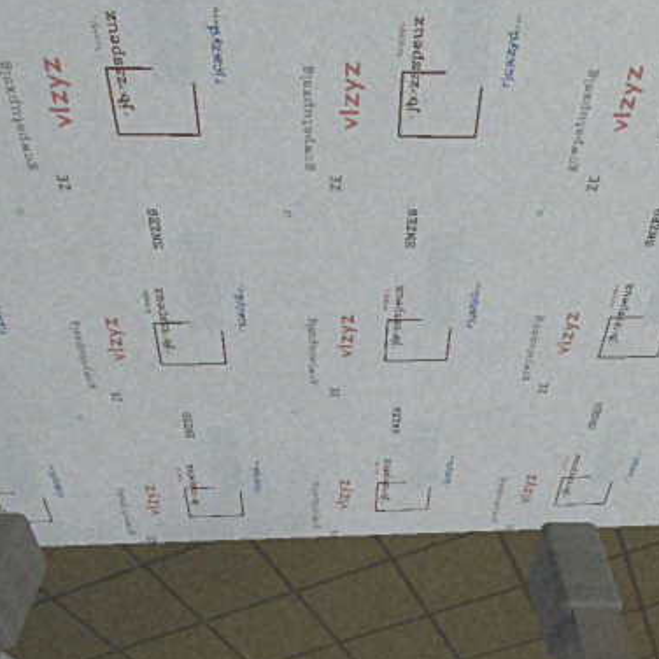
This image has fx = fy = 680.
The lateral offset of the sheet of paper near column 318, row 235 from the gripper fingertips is 0.2 centimetres right.
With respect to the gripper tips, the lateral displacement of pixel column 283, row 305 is 1.0 centimetres left.
